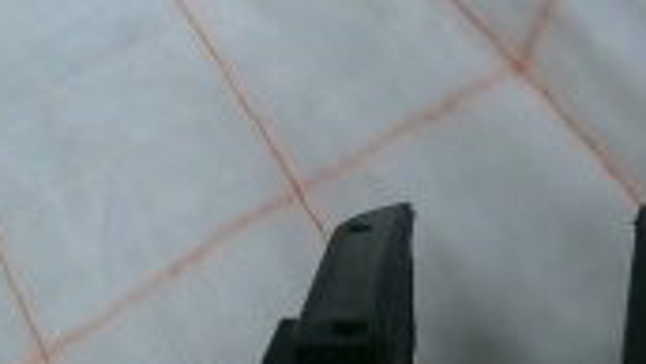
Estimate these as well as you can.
- the flat cloth seen at (x=208, y=16) range from camera: 159 mm
- camera depth of the surface at (x=535, y=148): 136 mm
- lens-to-surface at (x=133, y=28) distance: 161 mm
- the surface at (x=411, y=155) z distance from camera: 139 mm
- Euclidean the surface at (x=43, y=290)–the flat cloth seen at (x=208, y=16): 58 mm
- spatial distance the surface at (x=234, y=234) to the surface at (x=152, y=287): 15 mm
- lens-to-surface at (x=43, y=290) distance: 136 mm
